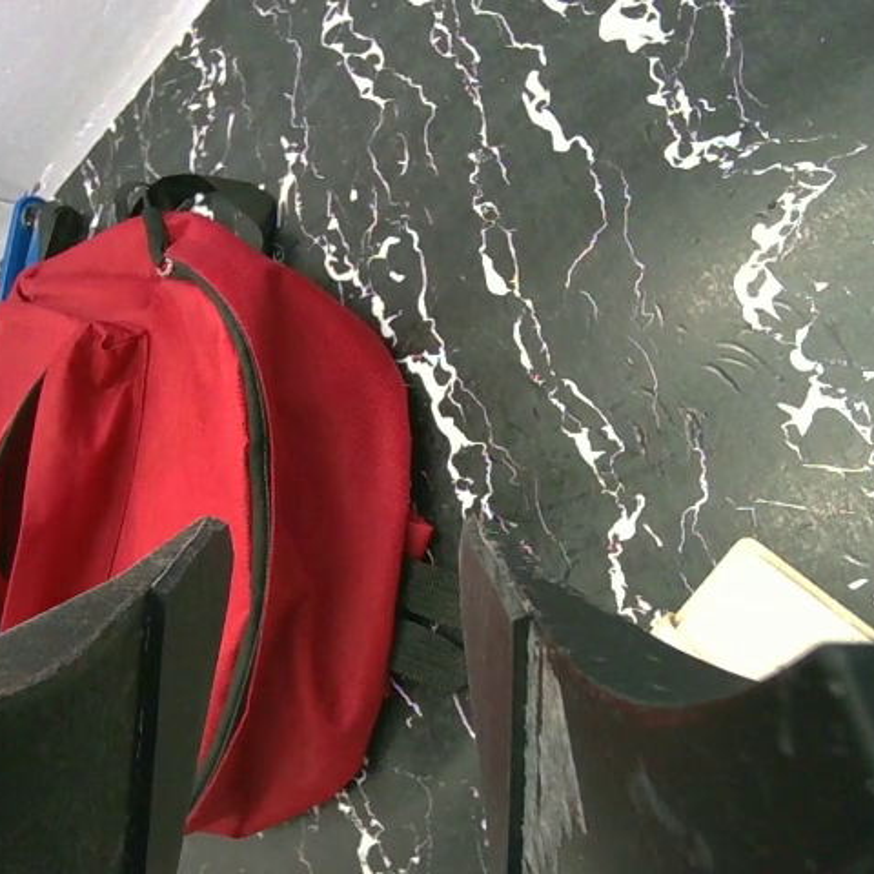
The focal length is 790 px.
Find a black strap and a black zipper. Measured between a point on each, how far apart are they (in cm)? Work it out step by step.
Black strap: at (426, 647), depth ≈ 37.1 cm
Black zipper: at (184, 272), depth ≈ 39.6 cm
Offset across the image ≈ 21.8 cm
Depth offset = 39.6 − 37.1 = 2.5 cm
Total distance = √(offset across the image² + depth offset²) = √(21.8² + 2.5²) = 21.9 cm
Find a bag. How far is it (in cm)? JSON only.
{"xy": [190, 396], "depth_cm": 41.8}
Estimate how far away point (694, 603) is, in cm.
29.6
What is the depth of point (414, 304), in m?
0.421
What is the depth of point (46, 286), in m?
0.538
